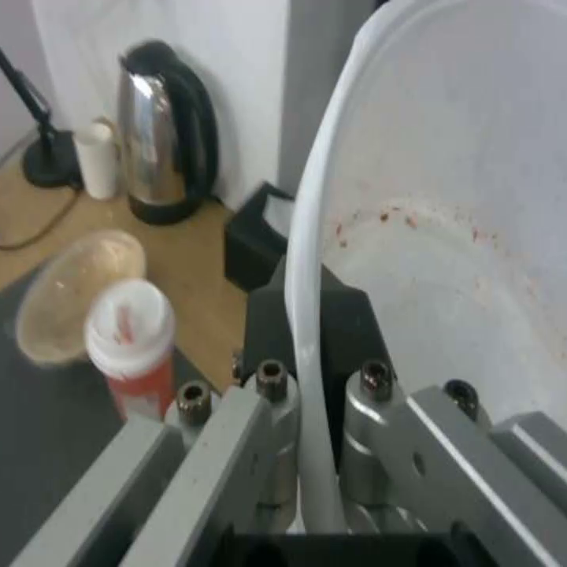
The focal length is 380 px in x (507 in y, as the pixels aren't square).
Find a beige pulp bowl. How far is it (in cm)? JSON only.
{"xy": [53, 312], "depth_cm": 56.6}
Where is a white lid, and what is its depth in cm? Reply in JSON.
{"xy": [129, 329], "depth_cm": 36.8}
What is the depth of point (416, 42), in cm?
16.4
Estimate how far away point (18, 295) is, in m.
0.63
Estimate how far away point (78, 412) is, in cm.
52.6
